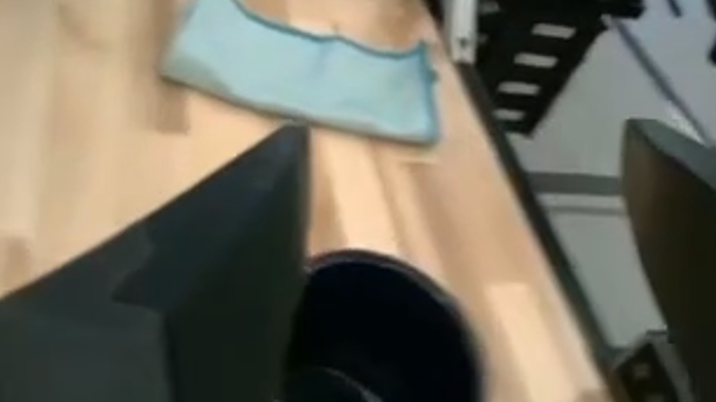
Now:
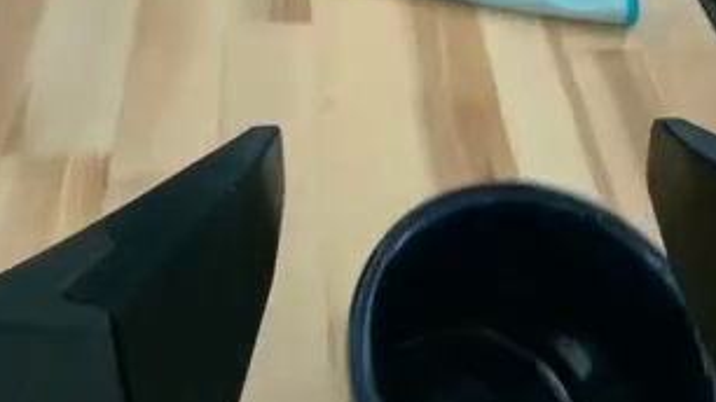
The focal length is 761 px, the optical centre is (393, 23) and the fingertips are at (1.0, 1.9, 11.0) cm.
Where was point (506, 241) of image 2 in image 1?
[353, 294]
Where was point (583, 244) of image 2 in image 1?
[406, 300]
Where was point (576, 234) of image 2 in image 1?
[402, 292]
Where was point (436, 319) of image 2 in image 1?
[302, 357]
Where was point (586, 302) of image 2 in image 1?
[402, 348]
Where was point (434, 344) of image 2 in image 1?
[301, 376]
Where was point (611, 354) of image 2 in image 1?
[418, 379]
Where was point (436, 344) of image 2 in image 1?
[302, 376]
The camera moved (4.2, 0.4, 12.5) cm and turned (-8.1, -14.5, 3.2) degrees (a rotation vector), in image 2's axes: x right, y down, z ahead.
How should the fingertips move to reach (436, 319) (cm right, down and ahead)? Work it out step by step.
In image 1: (302, 357)
Lens distortion: small
Without the rotation = (302, 357) rotated by (8.1, 14.5, -3.2) degrees = (511, 235)
Parallax in y = 235 - 319 = -84 px
Pixels from centre = 235 - 23 = 212 px
Depth = (focal length · move down - pixels from centre · move ahead) / parallax = (761 · 0.4 - 212 · 12.5) / (-84) = (304.4 - 2650) / (-84) = -2345.6 / (-84) = 27.9 cm
Right of the camera = (x - centre x) · depth / focal length = (436 - 393) · 27.9 / 761 = 1.6 cm
Down from the camera = (y - centre y) · depth / focal length = (319 - 23) · 27.9 / 761 = 10.9 cm
Offset = (right, down, depth) - fingertips = (1.6, 10.9, 27.9) - (1.0, 1.9, 11.0) = (0.6, 9.0, 16.9) cm
Between the fingers? no
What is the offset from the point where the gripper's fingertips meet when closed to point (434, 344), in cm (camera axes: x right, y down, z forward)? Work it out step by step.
In image 1: (301, 376)
Lens distortion: small
Without the rotation = (301, 376) rotated by (8.1, 14.5, -3.2) degrees = (511, 252)
Parallax in y = 252 - 344 = -92 px
Pixels from centre = 252 - 23 = 229 px
Depth = (focal length · move down - pixels from centre · move ahead) / parallax = (761 · 0.4 - 229 · 12.5) / (-92) = (304.4 - 2862.5) / (-92) = -2558.1 / (-92) = 27.8 cm
Right of the camera = (x - centre x) · depth / focal length = (434 - 393) · 27.8 / 761 = 1.5 cm
Down from the camera = (y - centre y) · depth / focal length = (344 - 23) · 27.8 / 761 = 11.7 cm
Offset = (right, down, depth) - fingertips = (1.5, 11.7, 27.8) - (1.0, 1.9, 11.0) = (0.5, 9.8, 16.8) cm
Between the fingers? no
